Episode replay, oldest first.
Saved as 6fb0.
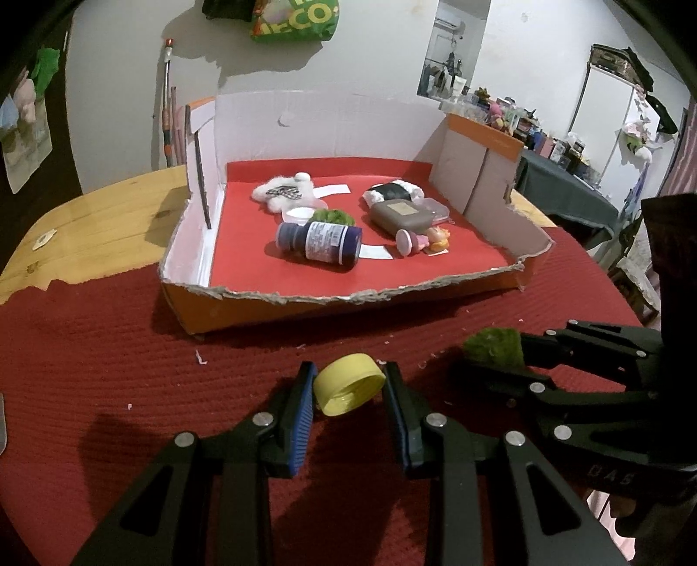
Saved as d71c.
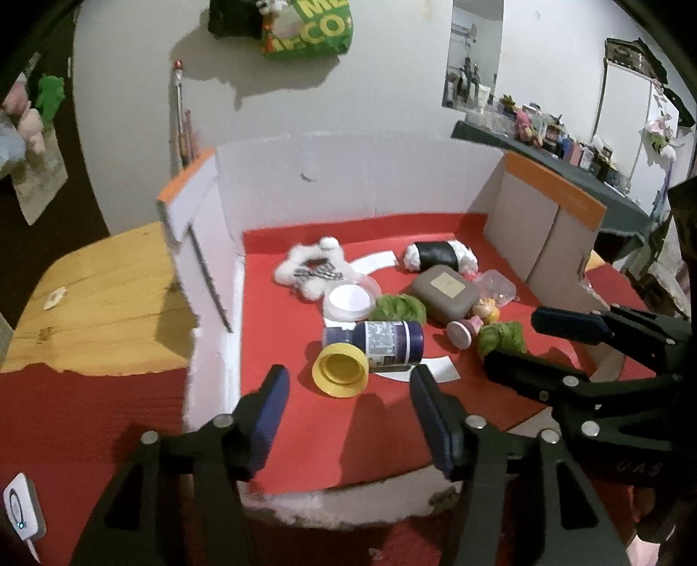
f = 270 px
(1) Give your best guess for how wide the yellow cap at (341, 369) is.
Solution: approx. 0.032 metres
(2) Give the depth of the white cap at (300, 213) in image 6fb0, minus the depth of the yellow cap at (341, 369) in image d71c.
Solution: 0.067 metres
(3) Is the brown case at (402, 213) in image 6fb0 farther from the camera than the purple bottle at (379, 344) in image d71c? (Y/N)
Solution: Y
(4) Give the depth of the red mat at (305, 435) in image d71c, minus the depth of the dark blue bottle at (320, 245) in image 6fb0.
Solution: -0.040 metres
